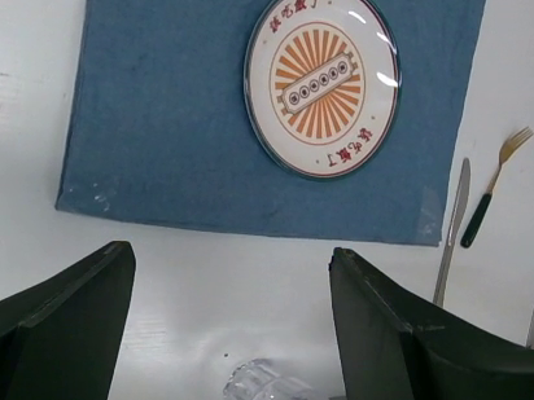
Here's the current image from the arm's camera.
Q: Which direction and how far sideways to align the fingertips with the plate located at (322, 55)?
A: 0.078 metres right.
Q: Depth to the plate, please.
A: 0.521 metres.
